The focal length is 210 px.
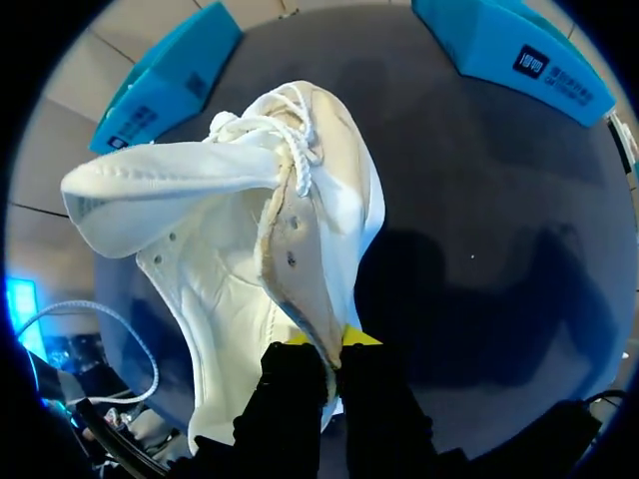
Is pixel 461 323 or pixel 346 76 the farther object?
pixel 346 76

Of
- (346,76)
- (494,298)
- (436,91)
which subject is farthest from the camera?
(346,76)

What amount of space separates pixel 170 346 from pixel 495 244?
1.478 ft

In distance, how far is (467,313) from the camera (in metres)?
0.16

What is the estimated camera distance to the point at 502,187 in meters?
0.16

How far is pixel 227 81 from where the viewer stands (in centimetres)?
25.3

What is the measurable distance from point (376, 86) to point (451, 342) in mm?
296

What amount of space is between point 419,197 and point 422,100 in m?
0.13

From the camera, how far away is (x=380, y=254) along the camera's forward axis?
0.601ft

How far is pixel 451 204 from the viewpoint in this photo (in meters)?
0.17

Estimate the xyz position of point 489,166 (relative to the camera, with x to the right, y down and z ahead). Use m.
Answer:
(0.167, -0.085, 0.167)

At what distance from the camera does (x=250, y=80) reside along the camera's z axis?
240mm

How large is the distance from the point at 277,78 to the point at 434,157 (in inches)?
9.74

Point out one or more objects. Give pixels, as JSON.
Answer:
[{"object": "shoe", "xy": [240, 250]}]

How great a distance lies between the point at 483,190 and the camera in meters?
0.17

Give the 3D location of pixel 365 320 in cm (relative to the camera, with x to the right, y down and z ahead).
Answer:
(2.9, 6.8, 18.1)

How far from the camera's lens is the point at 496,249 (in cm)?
16.1

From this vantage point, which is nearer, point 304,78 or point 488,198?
point 488,198
